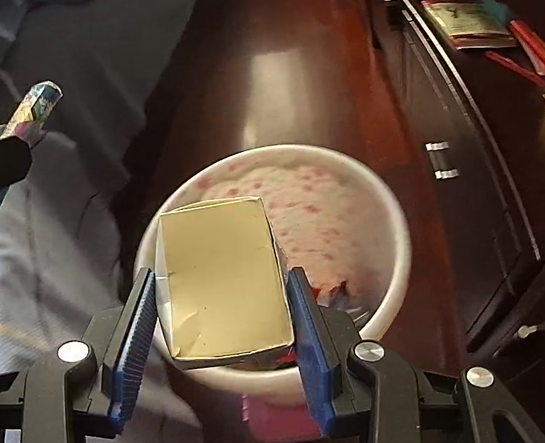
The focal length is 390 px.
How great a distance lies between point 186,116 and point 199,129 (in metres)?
0.095

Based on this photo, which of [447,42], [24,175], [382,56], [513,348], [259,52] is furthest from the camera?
[259,52]

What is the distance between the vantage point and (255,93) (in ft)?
3.831

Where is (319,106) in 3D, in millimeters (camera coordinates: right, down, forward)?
(139, -327, 1067)

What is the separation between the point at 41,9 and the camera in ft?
1.778

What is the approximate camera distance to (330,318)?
3.79 inches

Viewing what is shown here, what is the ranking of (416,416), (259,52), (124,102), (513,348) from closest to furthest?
1. (416,416)
2. (513,348)
3. (124,102)
4. (259,52)

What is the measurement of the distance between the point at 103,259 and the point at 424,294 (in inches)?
23.01

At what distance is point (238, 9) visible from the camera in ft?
5.306

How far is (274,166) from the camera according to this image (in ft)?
1.216

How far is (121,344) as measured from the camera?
0.266 ft

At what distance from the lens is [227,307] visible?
11.1 cm

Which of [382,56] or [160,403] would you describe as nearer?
[160,403]

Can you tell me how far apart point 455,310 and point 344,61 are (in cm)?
87.7

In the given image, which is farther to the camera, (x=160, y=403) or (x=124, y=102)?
(x=124, y=102)

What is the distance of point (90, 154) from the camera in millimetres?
707

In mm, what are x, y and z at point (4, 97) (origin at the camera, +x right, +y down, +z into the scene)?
(-403, -182, 456)

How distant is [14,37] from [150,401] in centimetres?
53.2

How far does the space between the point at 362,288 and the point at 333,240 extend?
0.219 ft

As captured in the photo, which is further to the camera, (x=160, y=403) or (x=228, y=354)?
(x=160, y=403)

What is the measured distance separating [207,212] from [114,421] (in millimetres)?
75

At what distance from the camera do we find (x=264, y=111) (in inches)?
43.52

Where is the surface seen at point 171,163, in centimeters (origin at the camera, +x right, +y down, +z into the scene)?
(-27.9, -16.1, 103.7)
